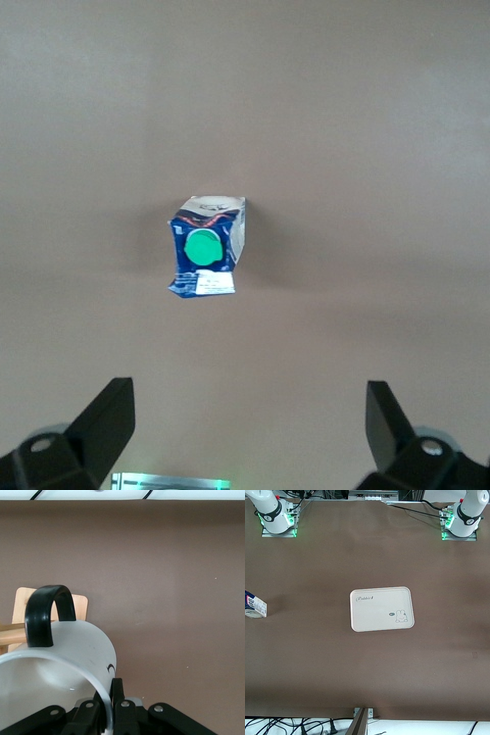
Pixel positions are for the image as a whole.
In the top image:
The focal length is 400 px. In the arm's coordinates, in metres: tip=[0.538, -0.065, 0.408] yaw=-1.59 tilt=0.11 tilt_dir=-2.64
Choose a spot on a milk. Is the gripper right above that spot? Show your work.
Milk: at (206, 248)
Going straight down, the gripper lands at: (253, 228)
Offset right in the image ≈ -0.039 m
Offset up in the image ≈ 0.020 m, ignoring height (the point only appears below the landing spot because of the viewpoint)
Image right, in the arm's axes = (cos(yaw), sin(yaw)) = (cos(-1.59), sin(-1.59)) = (-0.019, -1.000)
Image up, in the arm's axes = (-sin(yaw), cos(yaw)) = (1.000, -0.019)
Move = offset right × image right + offset up × image up = -0.039 × (-0.019, -1.000) + 0.020 × (1.000, -0.019) = (0.021, 0.039) m
Goal = tip + move = (0.538, -0.065) + (0.021, 0.039) = (0.559, -0.026) m
Length of the move = √(0.021² + 0.039²) = 0.044 m
Lined up (within 0.02 m)? 0.044 ≥ 0.02, so no
